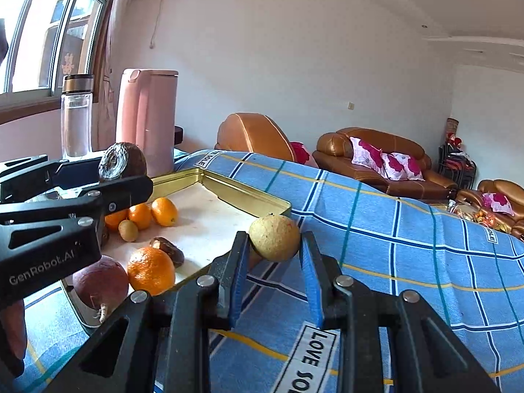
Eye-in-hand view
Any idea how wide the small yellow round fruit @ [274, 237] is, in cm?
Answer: 2.6 cm
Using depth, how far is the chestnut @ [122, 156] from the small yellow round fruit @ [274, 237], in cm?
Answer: 11.2 cm
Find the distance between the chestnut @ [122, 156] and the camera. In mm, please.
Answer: 125 mm
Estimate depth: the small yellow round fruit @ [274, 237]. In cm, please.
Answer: 10.9 cm
